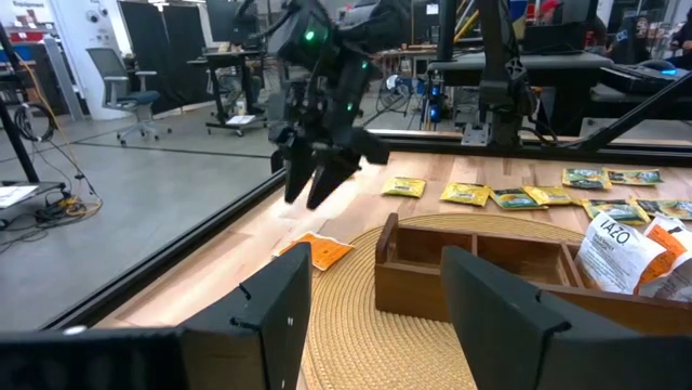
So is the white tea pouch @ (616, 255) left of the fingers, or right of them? Right
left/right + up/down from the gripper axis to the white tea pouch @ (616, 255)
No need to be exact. 0.19m right and 0.08m down
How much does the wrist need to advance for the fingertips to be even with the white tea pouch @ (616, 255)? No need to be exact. 0.14m
